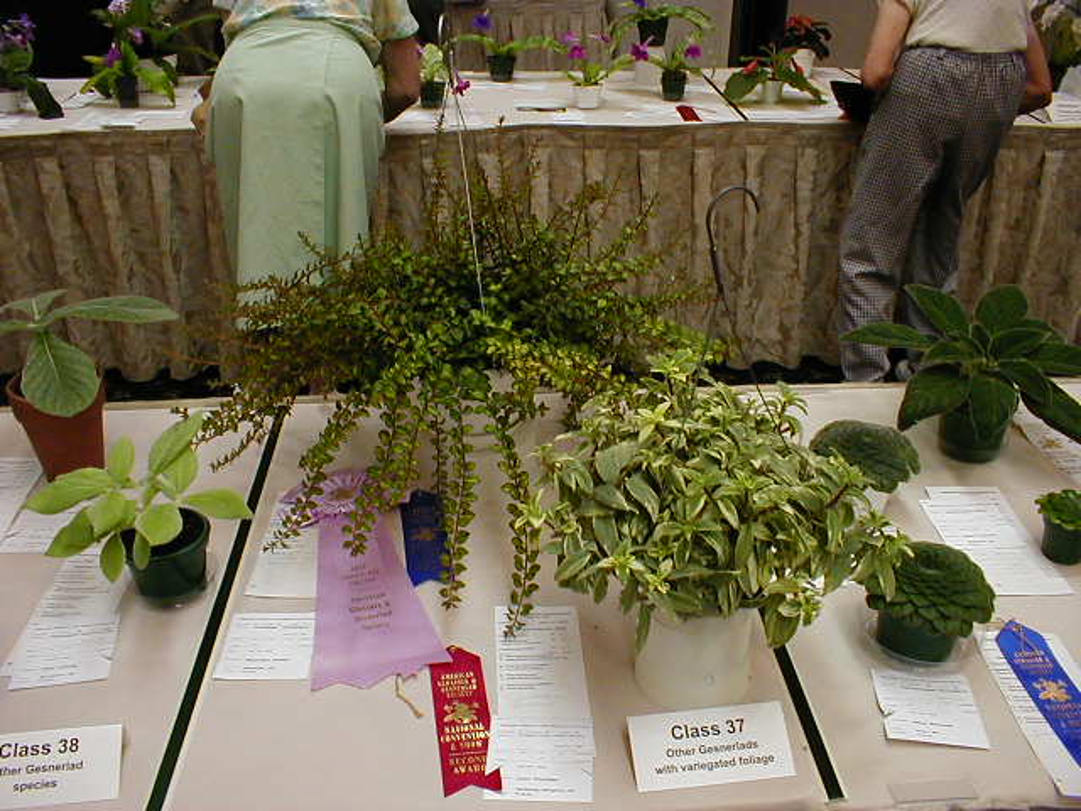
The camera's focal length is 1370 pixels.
**Camera-to-blue ribbon @ (423, 536) range? A rough figure will do.**
roughly 6 feet

**Verify: the black plastic pot @ (174, 563) has smaller depth from the camera than the checkered trousers. (yes/no)**
yes

**Along the viewing direction, how far away is the white flower pot @ (696, 661)? A rough figure will do.**
roughly 5 feet

**How far is the point at (446, 335) from where the picture was taken? A rough figure will do.**
roughly 6 feet

**Okay, the point at (1044, 598) versus the point at (1070, 88): which one's closer to the camera?**
the point at (1044, 598)

**how far is it the checkered trousers @ (919, 186) to the blue ribbon @ (423, 536)
A rough figure will do.**
roughly 7 feet

**Checking: how far is the white flower pot @ (696, 661) from the red ribbon @ (461, 722)? A rough figure will do.**
roughly 1 foot

**At what distance from the camera does the red ribbon @ (461, 722) appear? A rough figure will do.**
roughly 6 feet

